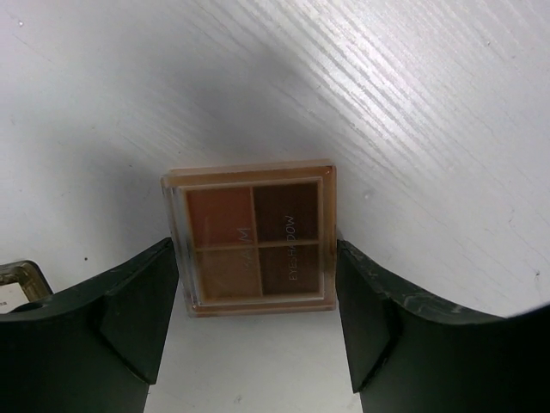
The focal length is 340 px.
<question>What's the z-distance of the eyeshadow palette from the camera? Tell me briefly.</question>
<answer>The camera is 13.7 cm from the eyeshadow palette.</answer>
<question>Would the eyeshadow palette go between two walls 10 cm apart?</question>
<answer>Yes.</answer>
